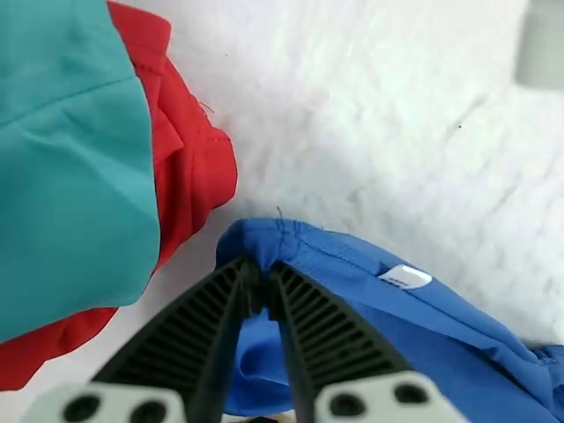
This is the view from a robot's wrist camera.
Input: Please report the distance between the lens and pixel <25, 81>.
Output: 11 cm
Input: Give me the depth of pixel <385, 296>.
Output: 19 cm
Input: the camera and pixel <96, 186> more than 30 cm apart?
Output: no
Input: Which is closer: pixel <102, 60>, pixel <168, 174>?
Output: pixel <102, 60>
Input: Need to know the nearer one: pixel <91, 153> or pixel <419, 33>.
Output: pixel <91, 153>
